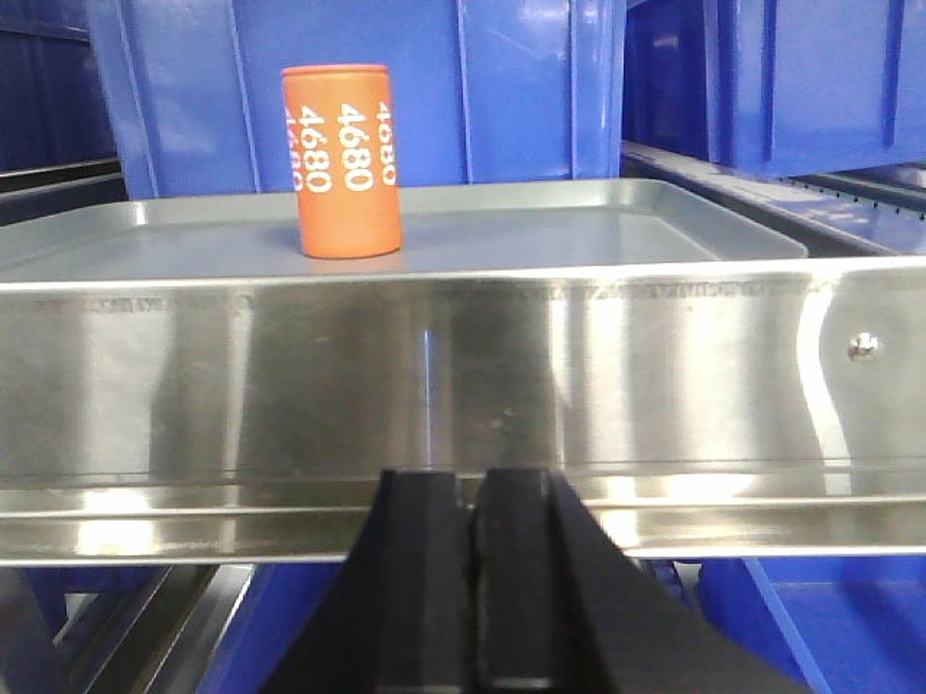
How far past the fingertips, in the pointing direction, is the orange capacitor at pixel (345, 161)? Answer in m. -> Depth-wise, along the approach, the orange capacitor at pixel (345, 161) lies in front of the fingers by 0.209 m.
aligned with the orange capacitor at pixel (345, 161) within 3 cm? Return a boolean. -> false
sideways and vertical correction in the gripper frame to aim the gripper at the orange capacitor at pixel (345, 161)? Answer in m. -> The alignment correction needed for the orange capacitor at pixel (345, 161) in the gripper's own frame is 0.048 m left and 0.026 m up.
